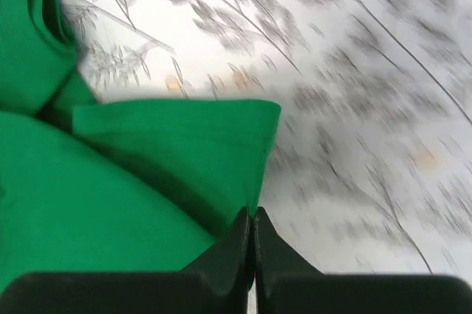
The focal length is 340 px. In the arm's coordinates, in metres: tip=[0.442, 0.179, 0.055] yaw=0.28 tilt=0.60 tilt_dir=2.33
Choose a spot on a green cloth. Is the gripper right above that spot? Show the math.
Green cloth: pixel (126, 186)
Where the gripper would land: (279, 177)
Gap right in the image: about -0.083 m
Gap up in the image: about -0.005 m
Image right, in the arm's axes = (cos(yaw), sin(yaw)) = (cos(0.28), sin(0.28)) = (0.961, 0.276)
Image up, in the arm's axes = (-sin(yaw), cos(yaw)) = (-0.276, 0.961)
Move = gap right * image right + gap up * image up = -0.083 * (0.961, 0.276) + (-0.005) * (-0.276, 0.961) = (-0.078, -0.028) m
Target = tip + move = (0.442, 0.179) + (-0.078, -0.028) = (0.364, 0.151) m
Distance to move = sqrt((-0.078)^2 + (-0.028)^2) = 0.083 m
Lined up (within 0.02 m)? 0.083 >= 0.02, so no
